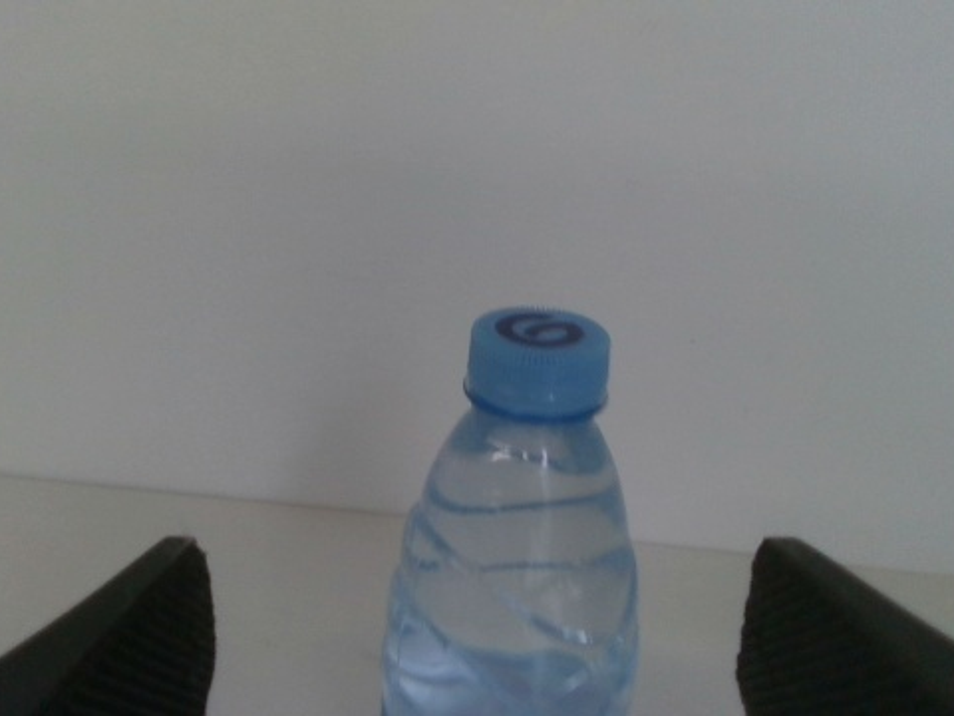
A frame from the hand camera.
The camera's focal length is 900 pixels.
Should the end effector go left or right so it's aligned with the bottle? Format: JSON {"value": "right"}
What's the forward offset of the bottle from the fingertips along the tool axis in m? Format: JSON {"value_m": 0.078}
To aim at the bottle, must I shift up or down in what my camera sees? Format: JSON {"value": "down"}
